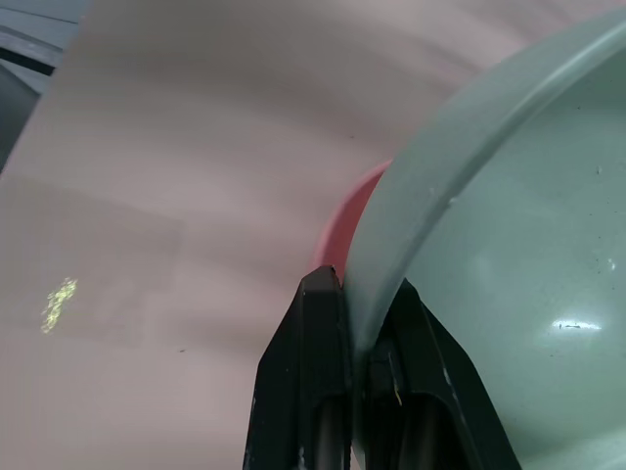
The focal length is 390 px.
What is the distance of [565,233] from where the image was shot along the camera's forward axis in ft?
0.386

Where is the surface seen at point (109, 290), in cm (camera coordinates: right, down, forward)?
(-9.2, 2.6, 17.7)

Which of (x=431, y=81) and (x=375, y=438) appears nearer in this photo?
(x=375, y=438)

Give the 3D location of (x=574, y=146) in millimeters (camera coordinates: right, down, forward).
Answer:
(76, -25, 107)

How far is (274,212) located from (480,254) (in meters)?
0.120

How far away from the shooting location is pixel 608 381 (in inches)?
5.42

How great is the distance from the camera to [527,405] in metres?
0.135

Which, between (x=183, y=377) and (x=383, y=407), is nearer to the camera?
(x=383, y=407)

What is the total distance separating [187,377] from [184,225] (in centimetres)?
7.3

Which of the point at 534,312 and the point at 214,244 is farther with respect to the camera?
the point at 214,244

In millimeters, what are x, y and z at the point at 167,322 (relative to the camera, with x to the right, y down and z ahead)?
(-66, 43, 183)

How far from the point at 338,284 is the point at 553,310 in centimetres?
9.2

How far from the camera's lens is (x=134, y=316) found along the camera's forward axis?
7.02 inches

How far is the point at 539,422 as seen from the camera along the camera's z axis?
0.137m

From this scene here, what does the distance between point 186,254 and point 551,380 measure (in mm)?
164

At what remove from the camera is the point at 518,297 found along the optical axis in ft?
0.400

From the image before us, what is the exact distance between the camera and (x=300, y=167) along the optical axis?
0.725 feet

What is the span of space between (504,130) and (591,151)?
75 mm

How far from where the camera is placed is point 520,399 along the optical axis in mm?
133

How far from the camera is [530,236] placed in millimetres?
116

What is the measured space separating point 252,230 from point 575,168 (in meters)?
0.144

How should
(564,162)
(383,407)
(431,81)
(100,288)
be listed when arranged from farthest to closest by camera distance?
1. (431,81)
2. (100,288)
3. (564,162)
4. (383,407)

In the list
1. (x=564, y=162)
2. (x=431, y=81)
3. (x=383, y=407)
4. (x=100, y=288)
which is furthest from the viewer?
(x=431, y=81)
